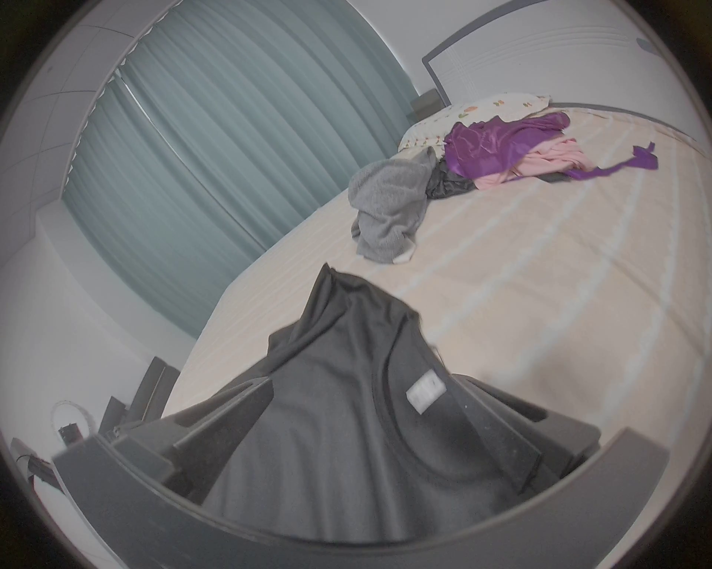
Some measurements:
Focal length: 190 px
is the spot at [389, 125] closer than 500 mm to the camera no
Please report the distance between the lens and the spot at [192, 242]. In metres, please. approx. 1.335 m
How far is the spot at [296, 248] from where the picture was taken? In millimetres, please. approx. 740 mm
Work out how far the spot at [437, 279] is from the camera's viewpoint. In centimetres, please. approx. 22.7 cm
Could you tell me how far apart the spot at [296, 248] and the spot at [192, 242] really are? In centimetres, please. approx. 134.1 cm
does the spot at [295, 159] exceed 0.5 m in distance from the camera yes
